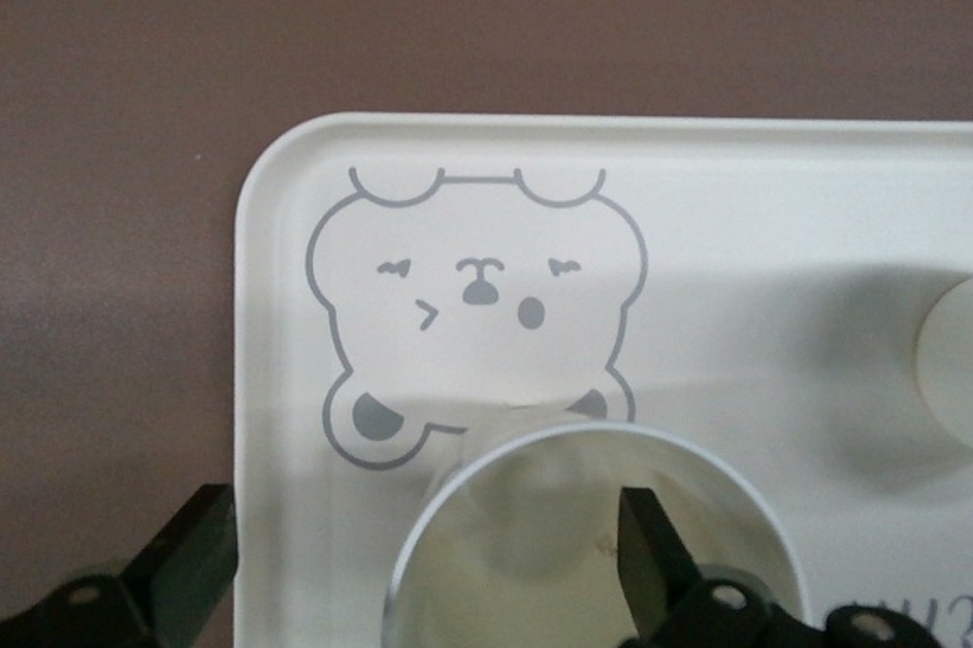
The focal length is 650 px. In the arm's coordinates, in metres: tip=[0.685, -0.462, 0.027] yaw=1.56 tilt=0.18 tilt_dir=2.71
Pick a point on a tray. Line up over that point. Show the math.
Tray: at (768, 238)
Where the gripper would land: (427, 523)
Offset right in the image ≈ 0.109 m
Offset up in the image ≈ 0.075 m
Image right, in the arm's axes = (cos(yaw), sin(yaw)) = (cos(1.56), sin(1.56)) = (0.011, 1.000)
Image up, in the arm's axes = (-sin(yaw), cos(yaw)) = (-1.000, 0.011)
Move = offset right × image right + offset up × image up = 0.109 × (0.011, 1.000) + 0.075 × (-1.000, 0.011) = (-0.074, 0.110) m
Goal = tip + move = (0.685, -0.462) + (-0.074, 0.110) = (0.611, -0.352) m
Distance to move = √((-0.074)² + 0.110²) = 0.133 m
Already lined up (within 0.02 m)? 0.133 ≥ 0.02, so no
